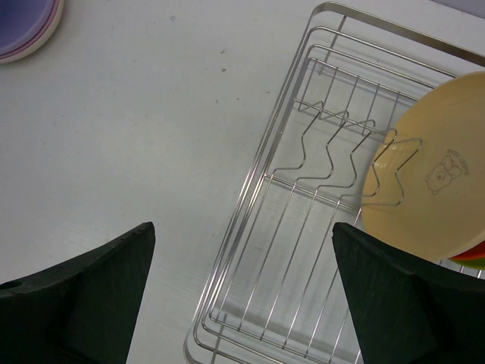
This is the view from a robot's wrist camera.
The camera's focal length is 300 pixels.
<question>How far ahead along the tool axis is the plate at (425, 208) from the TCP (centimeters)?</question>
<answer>10.2 cm.</answer>
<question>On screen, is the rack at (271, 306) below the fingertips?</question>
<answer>Yes.</answer>
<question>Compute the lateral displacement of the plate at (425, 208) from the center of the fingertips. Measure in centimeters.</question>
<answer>Right by 18.9 cm.</answer>
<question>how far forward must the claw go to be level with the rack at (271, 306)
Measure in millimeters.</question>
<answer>58 mm.</answer>
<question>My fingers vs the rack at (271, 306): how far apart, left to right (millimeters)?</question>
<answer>Right by 36 mm.</answer>
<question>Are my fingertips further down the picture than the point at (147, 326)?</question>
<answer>No.</answer>
